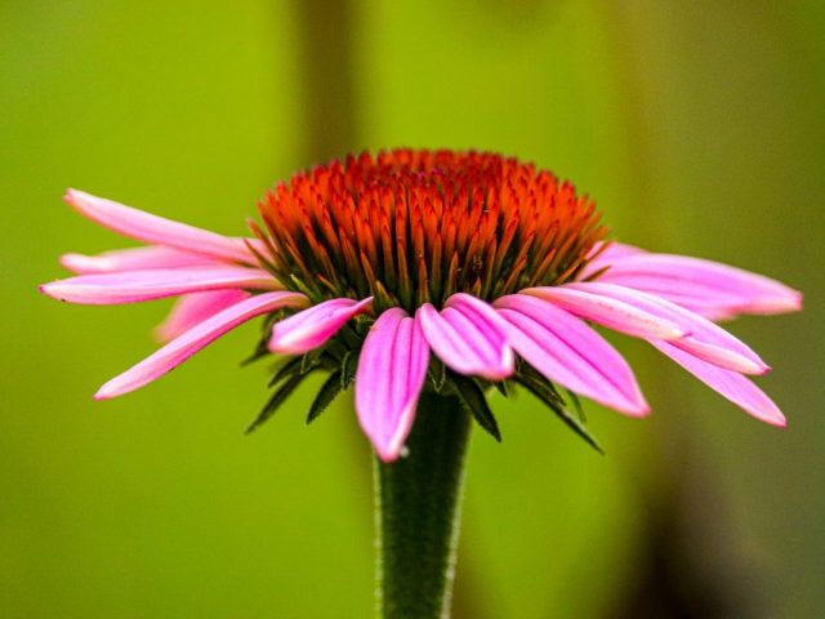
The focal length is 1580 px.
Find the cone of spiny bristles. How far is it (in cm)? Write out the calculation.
Location: (426, 227)
Edge pixels: (253, 230), (603, 227)
Apparent size = √((603 − 253)² + (230 − 227)²) = 350 px
Real size ≈ 3.2 cm
Depth = focal length × real size ÷ apparent size = 1580 × 3.2 ÷ 350 = 14.4 cm
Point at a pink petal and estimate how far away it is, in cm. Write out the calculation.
Location: (156, 285)
Edge pixels: (43, 290), (272, 277)
Apparent size = √((272 − 43)² + (290 − 277)²) = 229 px
Real size ≈ 2.1 cm
Depth = focal length × real size ÷ apparent size = 1580 × 2.1 ÷ 229 = 14.5 cm
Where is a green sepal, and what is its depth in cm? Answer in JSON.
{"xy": [556, 405], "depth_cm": 13.2}
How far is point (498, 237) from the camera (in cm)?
14.5
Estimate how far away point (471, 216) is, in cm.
14.2
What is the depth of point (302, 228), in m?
0.146
